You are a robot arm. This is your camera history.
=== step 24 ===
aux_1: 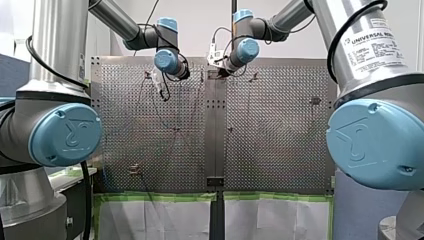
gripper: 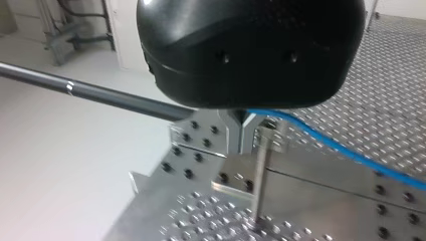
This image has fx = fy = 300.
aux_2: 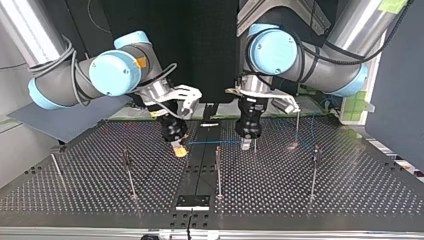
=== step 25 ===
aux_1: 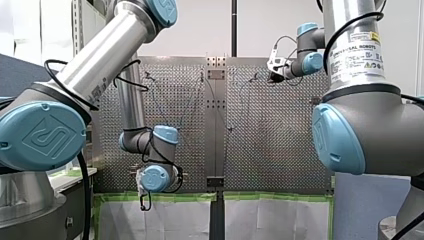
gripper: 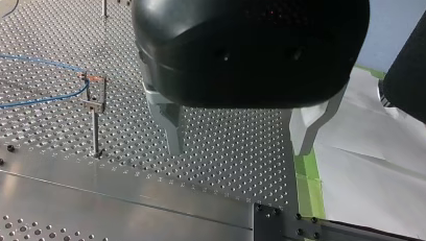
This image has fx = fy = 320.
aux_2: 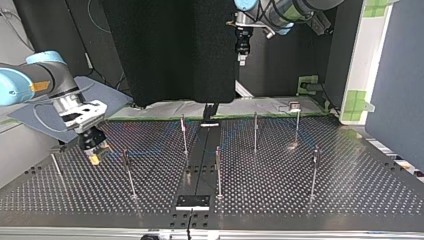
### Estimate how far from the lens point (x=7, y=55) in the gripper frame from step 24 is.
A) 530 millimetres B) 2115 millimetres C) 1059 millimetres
B

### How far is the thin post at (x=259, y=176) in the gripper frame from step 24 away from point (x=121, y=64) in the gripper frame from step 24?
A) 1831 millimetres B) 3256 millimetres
A

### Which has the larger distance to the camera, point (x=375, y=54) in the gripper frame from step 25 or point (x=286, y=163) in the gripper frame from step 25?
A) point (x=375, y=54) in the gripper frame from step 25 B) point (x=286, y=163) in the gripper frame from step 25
A

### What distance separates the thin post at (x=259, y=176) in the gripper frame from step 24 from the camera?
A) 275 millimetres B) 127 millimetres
A

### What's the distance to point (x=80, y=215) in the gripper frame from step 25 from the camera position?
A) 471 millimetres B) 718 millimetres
A

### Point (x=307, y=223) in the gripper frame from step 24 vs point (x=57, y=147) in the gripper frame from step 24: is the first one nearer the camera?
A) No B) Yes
B

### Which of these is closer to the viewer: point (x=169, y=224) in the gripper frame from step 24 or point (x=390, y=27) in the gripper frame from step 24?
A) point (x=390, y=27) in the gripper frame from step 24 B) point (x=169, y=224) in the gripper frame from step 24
B

